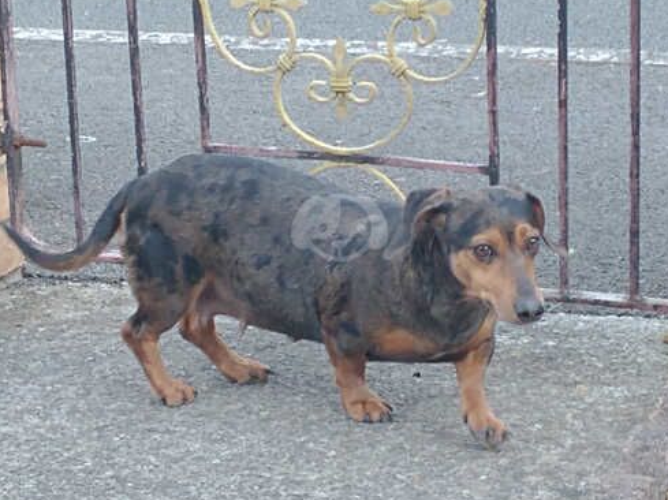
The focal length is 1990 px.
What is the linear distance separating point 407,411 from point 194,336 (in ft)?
1.81

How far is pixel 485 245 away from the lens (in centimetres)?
406

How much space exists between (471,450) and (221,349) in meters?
0.72

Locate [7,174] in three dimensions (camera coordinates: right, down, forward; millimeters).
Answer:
(-895, -208, 5457)

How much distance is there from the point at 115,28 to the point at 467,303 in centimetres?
528

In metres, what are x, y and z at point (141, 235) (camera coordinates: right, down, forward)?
(-0.44, -0.03, 4.54)

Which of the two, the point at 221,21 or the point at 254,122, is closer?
the point at 254,122

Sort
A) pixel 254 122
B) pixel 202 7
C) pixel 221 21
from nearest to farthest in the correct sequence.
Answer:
pixel 202 7
pixel 254 122
pixel 221 21

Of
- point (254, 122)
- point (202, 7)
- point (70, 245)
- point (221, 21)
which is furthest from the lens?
point (221, 21)

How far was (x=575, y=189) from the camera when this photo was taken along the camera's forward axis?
6.69m

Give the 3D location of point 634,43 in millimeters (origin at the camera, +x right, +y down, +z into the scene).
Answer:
(717, -494, 4747)

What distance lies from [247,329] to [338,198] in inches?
26.7

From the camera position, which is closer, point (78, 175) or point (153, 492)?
point (153, 492)

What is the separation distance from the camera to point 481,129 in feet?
24.3

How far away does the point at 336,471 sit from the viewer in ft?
13.6

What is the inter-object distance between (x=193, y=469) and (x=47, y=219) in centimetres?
250

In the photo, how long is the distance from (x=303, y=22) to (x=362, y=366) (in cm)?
480

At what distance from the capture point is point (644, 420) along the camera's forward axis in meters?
4.40

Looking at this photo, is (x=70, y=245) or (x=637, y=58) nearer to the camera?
(x=637, y=58)

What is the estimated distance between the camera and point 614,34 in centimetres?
871

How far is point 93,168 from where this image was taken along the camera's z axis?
7.15 meters

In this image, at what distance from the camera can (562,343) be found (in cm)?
488

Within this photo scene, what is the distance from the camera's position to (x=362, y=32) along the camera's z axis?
348 inches
